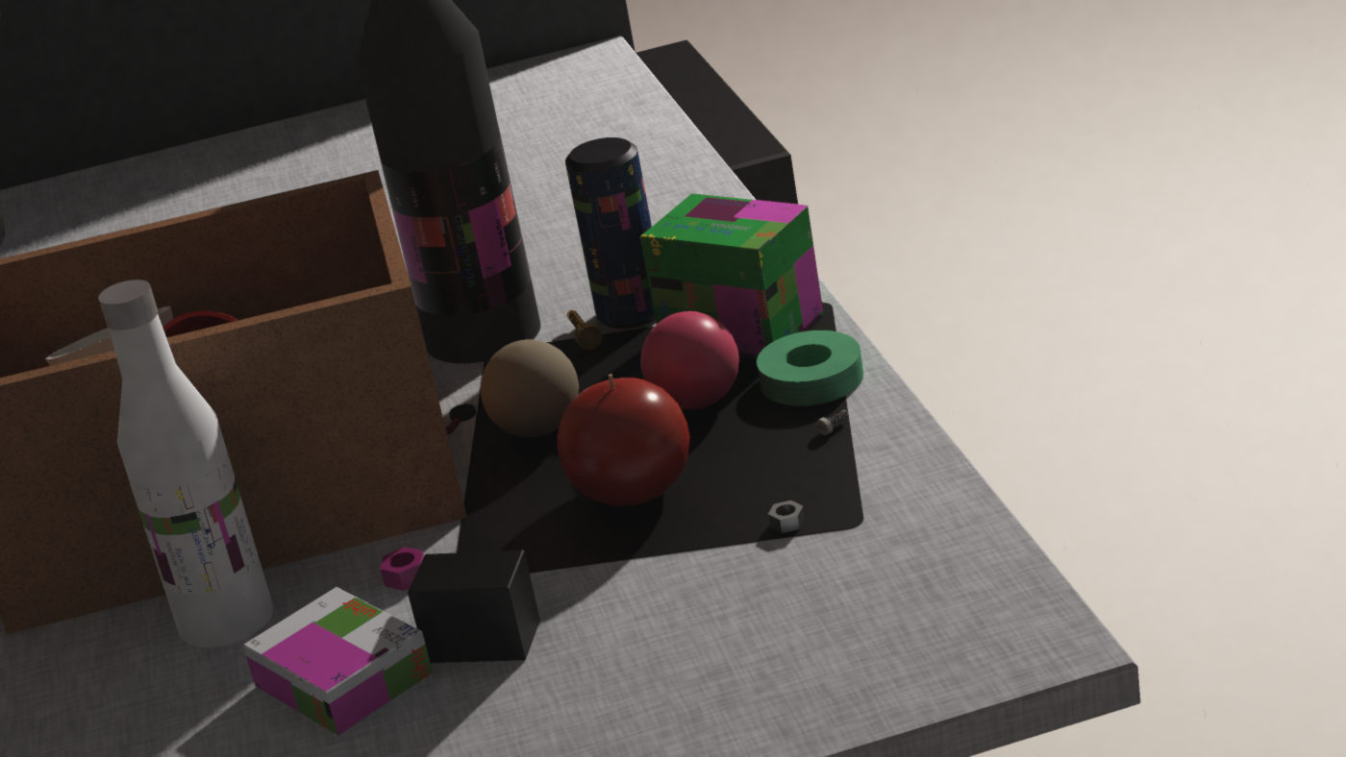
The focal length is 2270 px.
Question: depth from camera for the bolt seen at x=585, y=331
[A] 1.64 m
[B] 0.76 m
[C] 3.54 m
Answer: A

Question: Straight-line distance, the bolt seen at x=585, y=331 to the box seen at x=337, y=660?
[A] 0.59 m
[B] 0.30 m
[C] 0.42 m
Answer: C

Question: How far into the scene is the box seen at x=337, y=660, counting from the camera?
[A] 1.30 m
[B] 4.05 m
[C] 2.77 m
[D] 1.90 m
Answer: A

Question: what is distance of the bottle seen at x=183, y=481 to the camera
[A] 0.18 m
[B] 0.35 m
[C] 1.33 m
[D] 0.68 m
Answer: C

